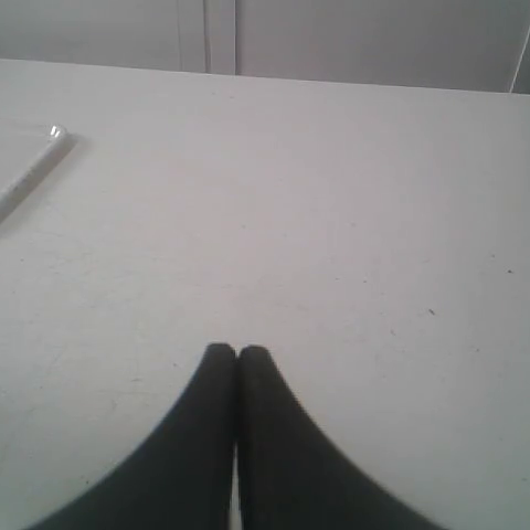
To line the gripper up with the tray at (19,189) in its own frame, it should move 18.4 centimeters to the left and 5.0 centimeters down.
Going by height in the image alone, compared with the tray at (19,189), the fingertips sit lower.
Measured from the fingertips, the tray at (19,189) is 40.8 centimeters away.
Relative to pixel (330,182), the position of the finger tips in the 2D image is lower.
